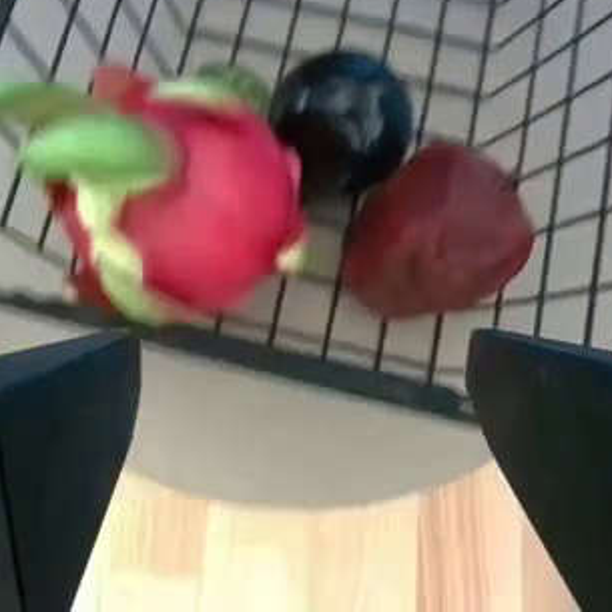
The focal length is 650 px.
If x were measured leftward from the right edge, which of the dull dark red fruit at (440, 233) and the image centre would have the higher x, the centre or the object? the centre
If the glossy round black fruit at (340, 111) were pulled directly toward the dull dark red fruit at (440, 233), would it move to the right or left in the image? right
